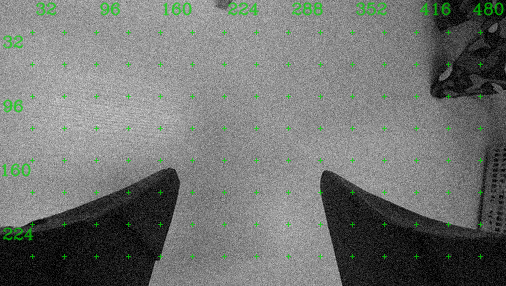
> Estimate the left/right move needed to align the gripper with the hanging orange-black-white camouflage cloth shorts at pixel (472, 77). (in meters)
right by 0.339
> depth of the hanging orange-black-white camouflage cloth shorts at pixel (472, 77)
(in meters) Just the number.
0.399
